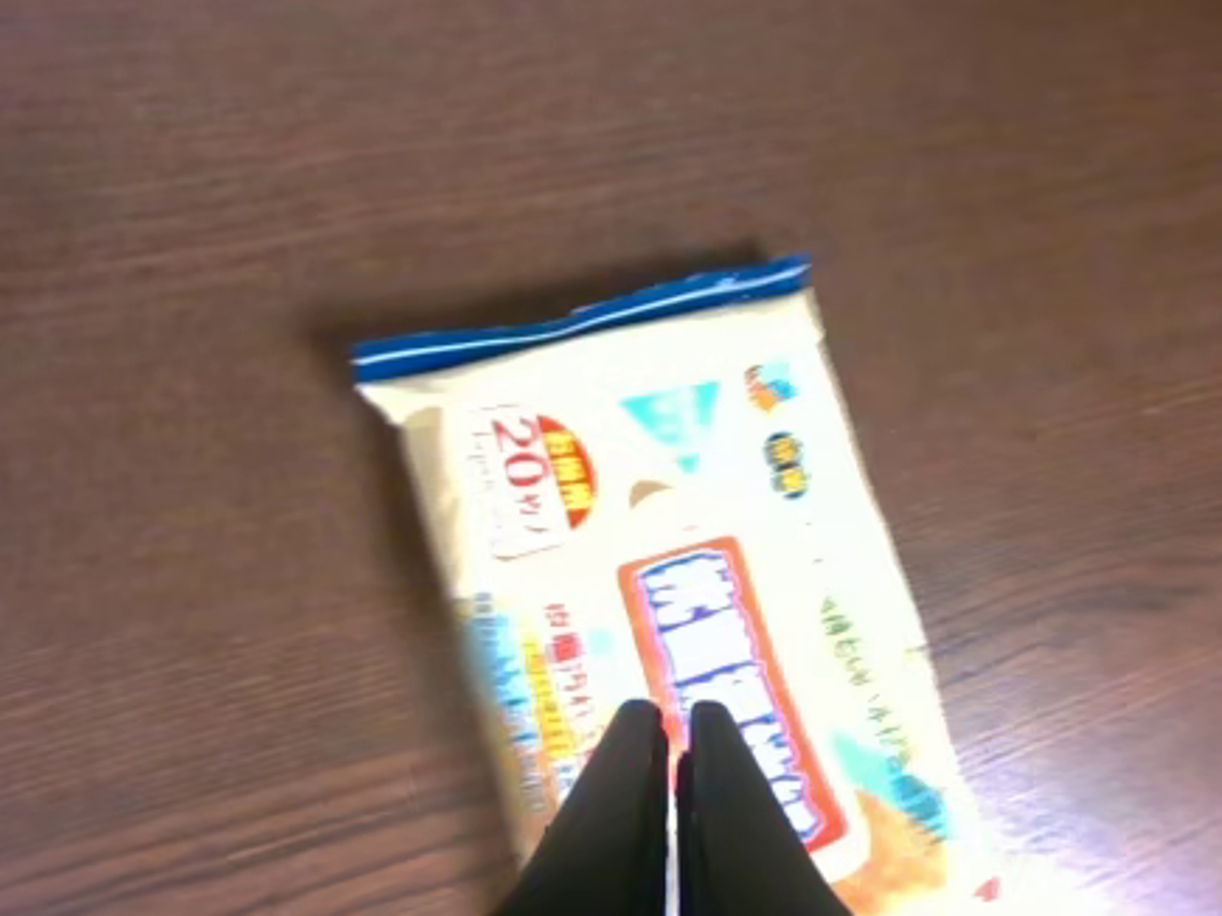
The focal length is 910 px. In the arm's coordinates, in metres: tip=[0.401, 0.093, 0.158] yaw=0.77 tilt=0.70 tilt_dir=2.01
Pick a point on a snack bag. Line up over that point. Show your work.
Snack bag: at (667, 557)
Where the gripper would land: (519, 674)
Error right in the image ~ 0.038 m
Error up in the image ~ 0.031 m
Image right, in the arm's axes = (cos(yaw), sin(yaw)) = (cos(0.77), sin(0.77)) = (0.718, 0.696)
Image up, in the arm's axes = (-sin(yaw), cos(yaw)) = (-0.696, 0.718)
Move = error right * image right + error up * image up = 0.038 * (0.718, 0.696) + 0.031 * (-0.696, 0.718) = (0.006, 0.049) m
New position = tip + move = (0.401, 0.093) + (0.006, 0.049) = (0.407, 0.142) m
Length of the move = sqrt(0.006**2 + 0.049**2) = 0.049 m
Lined up already (within 0.02 m)? 0.049 >= 0.02, so no
